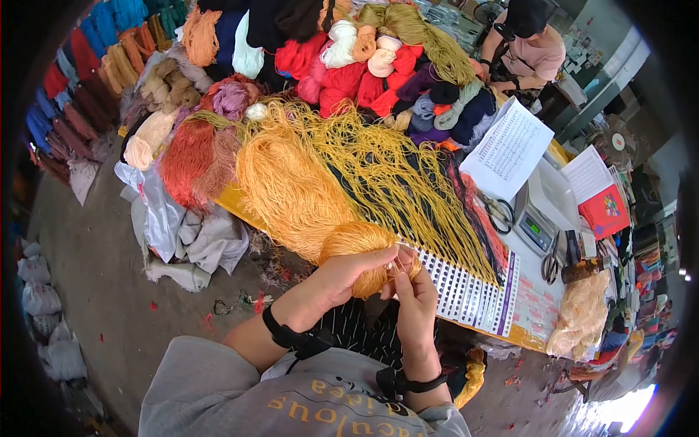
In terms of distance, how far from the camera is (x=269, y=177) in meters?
0.445

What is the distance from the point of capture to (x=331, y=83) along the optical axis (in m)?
0.458

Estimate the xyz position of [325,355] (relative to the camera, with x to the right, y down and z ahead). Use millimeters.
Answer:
(-56, 276, 400)

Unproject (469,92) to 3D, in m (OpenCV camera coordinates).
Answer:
(0.271, -0.301, 0.407)

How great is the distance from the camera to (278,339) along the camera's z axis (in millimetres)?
283

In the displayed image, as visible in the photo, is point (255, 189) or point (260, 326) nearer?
point (260, 326)

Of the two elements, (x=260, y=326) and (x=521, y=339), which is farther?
(x=521, y=339)

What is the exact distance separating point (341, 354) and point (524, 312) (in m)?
0.548

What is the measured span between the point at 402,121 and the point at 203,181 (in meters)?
0.503

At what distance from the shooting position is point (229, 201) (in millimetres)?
457

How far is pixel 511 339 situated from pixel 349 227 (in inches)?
23.10

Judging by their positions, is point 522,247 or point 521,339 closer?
point 521,339

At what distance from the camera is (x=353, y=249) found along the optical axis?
0.909 feet

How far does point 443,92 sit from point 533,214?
49.2 centimetres

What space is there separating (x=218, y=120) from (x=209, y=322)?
909 millimetres

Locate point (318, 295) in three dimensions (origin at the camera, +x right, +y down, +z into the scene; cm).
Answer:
(-4.2, 9.4, 27.0)

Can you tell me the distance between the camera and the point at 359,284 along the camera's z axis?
299mm

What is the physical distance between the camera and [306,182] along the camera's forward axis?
470 mm

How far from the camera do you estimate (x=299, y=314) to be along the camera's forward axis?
27.6 cm

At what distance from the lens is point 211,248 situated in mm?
741

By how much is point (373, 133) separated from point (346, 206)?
7.33 inches

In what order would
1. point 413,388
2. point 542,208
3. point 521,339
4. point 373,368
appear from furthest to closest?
point 542,208
point 521,339
point 373,368
point 413,388

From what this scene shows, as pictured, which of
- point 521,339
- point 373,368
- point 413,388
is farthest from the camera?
point 521,339
